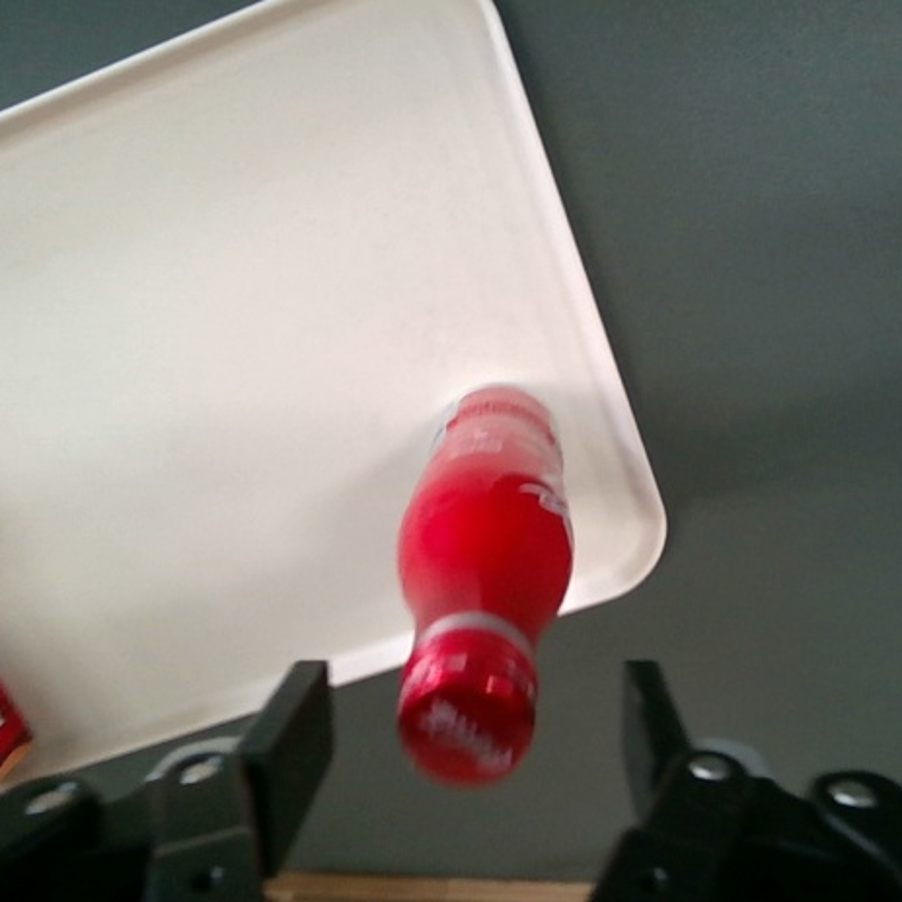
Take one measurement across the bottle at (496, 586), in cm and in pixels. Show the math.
True size ≈ 4.4 cm
Edges: (402, 586), (567, 586)
Size in pixels = 567 − 402 = 165 px
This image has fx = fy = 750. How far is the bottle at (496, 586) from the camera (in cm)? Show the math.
Distance = focal length × true size / size in pixels = 750 × 4.4 / 165 = 20.0 cm
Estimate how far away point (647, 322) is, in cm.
31.0
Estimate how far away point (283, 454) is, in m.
0.32
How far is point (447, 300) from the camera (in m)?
0.30
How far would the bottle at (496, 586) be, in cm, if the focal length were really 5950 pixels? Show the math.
Distance = focal length × true size / size in pixels = 5950 × 4.4 / 165 = 158.7 cm
